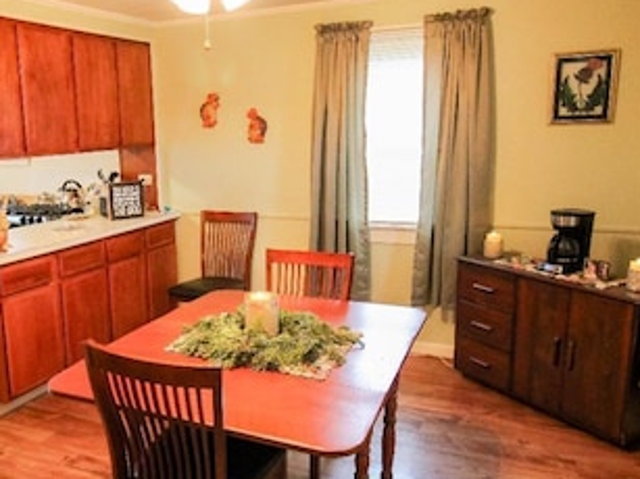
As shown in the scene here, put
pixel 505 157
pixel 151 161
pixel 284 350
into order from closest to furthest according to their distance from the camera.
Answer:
1. pixel 284 350
2. pixel 505 157
3. pixel 151 161

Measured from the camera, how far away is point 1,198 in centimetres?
489

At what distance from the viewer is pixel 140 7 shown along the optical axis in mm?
4013

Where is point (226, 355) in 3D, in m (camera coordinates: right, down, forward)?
(-0.33, 0.40, 2.04)

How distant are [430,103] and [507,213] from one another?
33.2 inches

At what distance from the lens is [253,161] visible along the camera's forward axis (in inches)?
179

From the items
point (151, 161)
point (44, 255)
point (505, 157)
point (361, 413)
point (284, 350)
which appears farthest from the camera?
point (151, 161)

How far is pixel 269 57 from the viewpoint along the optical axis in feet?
14.3

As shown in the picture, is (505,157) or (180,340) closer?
(180,340)

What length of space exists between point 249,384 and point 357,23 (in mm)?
2879

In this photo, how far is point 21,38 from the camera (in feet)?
11.2

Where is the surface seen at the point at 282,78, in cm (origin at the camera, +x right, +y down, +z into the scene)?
(-29, -114, 435)

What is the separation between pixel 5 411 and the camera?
10.4 ft

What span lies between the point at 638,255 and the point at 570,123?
0.85 m

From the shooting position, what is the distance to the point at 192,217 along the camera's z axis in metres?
4.81

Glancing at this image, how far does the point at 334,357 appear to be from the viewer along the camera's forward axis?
6.88 feet

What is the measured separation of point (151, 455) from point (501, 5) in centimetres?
333

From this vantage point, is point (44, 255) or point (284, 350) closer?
point (284, 350)

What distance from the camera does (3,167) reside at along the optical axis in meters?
5.08

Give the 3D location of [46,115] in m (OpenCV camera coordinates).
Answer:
(-1.75, -0.79, 3.66)

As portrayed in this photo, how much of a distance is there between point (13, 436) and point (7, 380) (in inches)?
12.4

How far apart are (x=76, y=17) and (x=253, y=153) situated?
1533mm

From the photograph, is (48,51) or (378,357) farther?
(48,51)
